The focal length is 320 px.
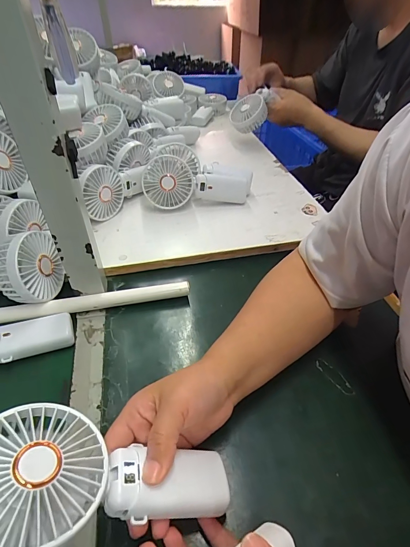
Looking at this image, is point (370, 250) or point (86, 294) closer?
point (370, 250)

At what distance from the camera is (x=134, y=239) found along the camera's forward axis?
1.660 feet

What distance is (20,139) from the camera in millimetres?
279

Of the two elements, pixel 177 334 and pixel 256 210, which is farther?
pixel 256 210

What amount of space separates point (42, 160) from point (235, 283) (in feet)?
0.953

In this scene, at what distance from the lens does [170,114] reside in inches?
29.81

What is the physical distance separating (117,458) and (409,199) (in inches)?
11.36

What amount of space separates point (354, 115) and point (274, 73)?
0.238m

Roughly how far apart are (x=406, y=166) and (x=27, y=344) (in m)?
0.410

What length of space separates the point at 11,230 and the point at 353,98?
0.928m

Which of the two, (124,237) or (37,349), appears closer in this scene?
(37,349)

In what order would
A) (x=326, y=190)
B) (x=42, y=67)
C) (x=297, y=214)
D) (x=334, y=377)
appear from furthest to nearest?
(x=326, y=190) → (x=297, y=214) → (x=334, y=377) → (x=42, y=67)

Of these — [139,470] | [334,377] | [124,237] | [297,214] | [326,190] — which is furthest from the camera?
[326,190]

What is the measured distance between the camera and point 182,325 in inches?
16.07

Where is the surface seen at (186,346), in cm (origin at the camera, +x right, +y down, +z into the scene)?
(-2.2, 8.8, 38.4)

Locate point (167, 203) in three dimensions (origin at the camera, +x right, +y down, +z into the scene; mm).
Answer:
(-68, -126, 578)

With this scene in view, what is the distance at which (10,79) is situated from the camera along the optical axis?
24.7 cm

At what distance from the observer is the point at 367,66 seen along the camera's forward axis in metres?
0.831

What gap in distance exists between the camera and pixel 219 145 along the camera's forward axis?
882 millimetres

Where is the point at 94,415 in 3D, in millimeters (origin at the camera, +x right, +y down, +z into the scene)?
(-113, 146, 328)

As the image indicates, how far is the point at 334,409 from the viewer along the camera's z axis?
0.334 meters

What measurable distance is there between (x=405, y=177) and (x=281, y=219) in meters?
0.317

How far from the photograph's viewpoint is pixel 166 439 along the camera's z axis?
0.230 m
